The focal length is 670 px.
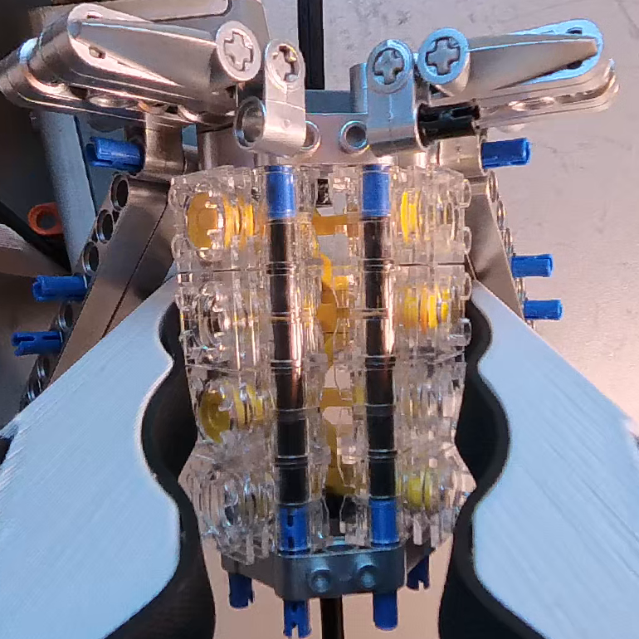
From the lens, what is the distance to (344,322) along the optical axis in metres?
0.11

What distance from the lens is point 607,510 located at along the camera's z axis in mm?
79

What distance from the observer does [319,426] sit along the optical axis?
114 mm

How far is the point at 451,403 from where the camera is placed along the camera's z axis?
115 millimetres

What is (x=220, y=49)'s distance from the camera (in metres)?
0.10

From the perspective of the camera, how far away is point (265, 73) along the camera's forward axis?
100 mm

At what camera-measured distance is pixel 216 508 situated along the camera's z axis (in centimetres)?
11.6

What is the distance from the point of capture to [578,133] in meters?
0.21

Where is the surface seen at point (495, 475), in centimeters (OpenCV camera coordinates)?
(2.3, 2.1, 8.6)

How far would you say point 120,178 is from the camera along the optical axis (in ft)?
0.41
